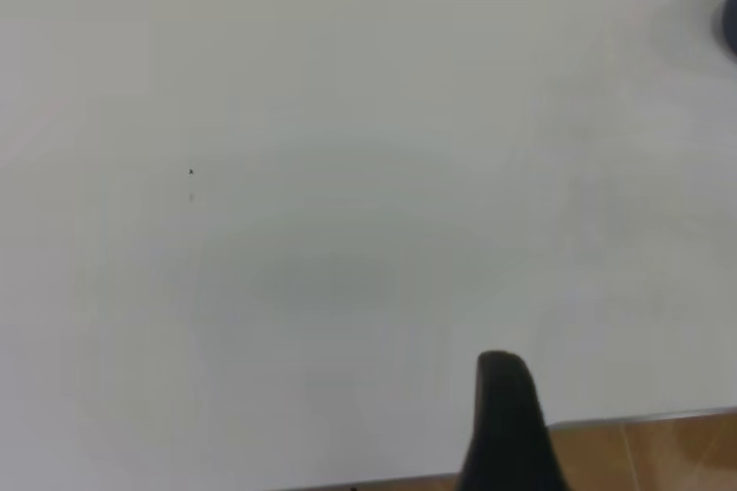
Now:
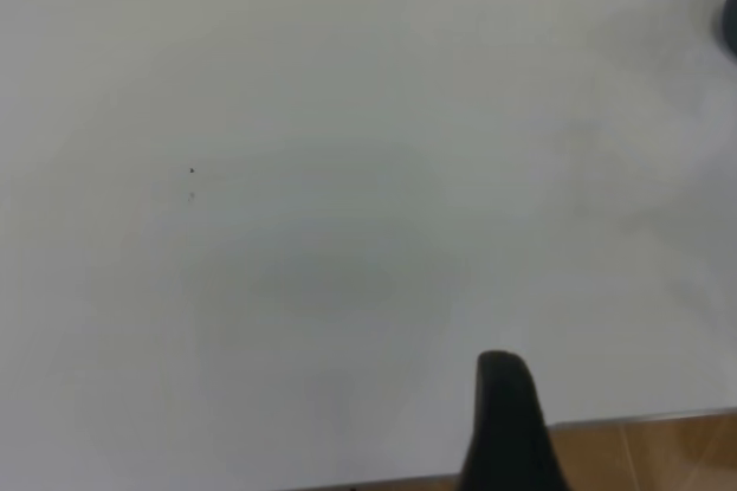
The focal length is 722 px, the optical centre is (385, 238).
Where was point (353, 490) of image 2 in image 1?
[354, 490]
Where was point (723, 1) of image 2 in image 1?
[723, 1]
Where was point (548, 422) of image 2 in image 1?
[548, 423]
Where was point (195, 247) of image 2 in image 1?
[196, 247]
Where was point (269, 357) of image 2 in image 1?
[269, 357]
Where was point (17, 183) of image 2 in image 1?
[17, 184]
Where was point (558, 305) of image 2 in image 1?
[559, 305]
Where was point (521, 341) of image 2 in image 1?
[521, 341]
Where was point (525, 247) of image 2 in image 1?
[526, 247]
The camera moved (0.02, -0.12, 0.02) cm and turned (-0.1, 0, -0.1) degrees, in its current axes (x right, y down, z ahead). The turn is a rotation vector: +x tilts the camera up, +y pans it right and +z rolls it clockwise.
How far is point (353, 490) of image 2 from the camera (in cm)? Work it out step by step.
Same point in image 1: (354, 490)
Lens distortion: small
Corrected for the turn = (354, 490) rotated by (0.1, 0, 0.1) degrees = (354, 489)
Shift in x = 354 - 353 = 1 px, too small to triangulate
Estimated depth ≈ 47.0 cm
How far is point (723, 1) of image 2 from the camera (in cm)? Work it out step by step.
Same point in image 1: (723, 1)
Lens distortion: small
Corrected for the turn = (723, 1) rotated by (0.1, 0, 0.1) degrees = (724, 0)
Shift in x = 724 - 723 = 1 px, too small to triangulate
Estimated depth ≈ 62.8 cm
